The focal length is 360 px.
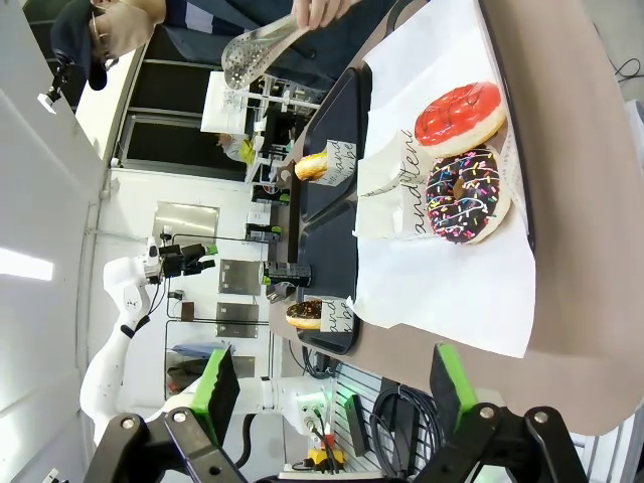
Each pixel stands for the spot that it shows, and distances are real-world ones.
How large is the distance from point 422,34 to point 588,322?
0.415m

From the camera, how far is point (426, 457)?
0.561 meters

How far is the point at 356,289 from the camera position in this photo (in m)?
0.537

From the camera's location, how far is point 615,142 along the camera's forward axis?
0.659ft

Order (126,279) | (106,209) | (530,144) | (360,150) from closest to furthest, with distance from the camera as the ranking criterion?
(530,144) → (360,150) → (126,279) → (106,209)

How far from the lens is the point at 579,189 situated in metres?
0.234

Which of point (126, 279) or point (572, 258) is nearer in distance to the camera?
point (572, 258)

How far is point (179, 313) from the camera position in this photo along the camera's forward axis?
2873mm

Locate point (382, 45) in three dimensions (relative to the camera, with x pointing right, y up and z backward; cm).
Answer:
(9.6, 32.2, -51.2)

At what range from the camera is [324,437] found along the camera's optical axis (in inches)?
36.40

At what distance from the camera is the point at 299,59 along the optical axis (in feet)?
2.417

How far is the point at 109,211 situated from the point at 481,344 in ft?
10.510

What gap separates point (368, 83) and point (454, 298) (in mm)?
440

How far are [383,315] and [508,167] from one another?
26.3 centimetres

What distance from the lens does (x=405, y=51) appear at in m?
0.463

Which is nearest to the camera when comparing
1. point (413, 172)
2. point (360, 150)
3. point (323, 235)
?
point (413, 172)

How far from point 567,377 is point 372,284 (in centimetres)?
29.0

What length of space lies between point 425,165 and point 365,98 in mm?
298

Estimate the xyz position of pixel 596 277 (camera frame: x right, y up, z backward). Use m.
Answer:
(0.202, -0.021, -0.215)

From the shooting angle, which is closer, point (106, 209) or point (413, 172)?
point (413, 172)

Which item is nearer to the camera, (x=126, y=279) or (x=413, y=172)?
(x=413, y=172)

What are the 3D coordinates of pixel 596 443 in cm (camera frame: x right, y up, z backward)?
(27.6, -19.6, -25.3)

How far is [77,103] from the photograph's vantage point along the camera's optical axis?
267.8cm
